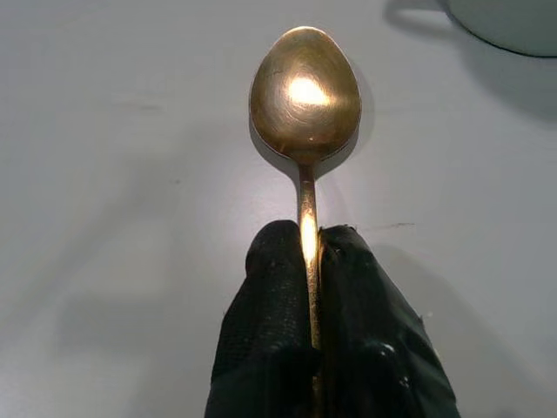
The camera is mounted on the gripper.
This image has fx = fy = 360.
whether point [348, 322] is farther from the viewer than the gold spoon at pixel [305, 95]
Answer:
no
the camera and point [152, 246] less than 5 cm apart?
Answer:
no
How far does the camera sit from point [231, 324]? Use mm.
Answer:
approx. 66 mm
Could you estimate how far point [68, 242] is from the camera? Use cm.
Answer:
approx. 12.1 cm
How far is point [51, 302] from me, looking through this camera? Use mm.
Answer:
approx. 113 mm
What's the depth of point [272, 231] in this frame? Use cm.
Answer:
approx. 9.4 cm
